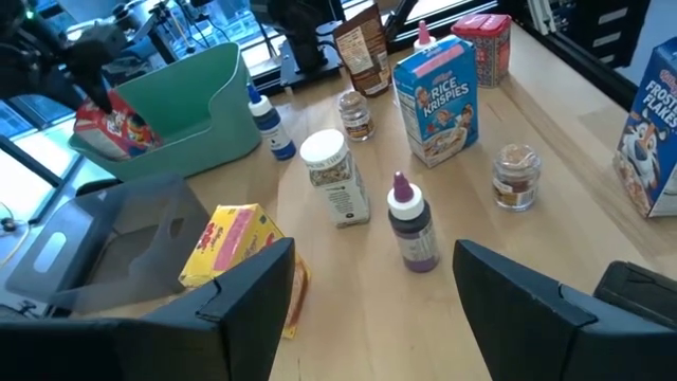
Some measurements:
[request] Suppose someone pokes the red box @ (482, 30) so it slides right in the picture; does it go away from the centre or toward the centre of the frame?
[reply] Away from the centre
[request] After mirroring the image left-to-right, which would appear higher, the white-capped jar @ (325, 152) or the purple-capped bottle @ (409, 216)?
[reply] The white-capped jar
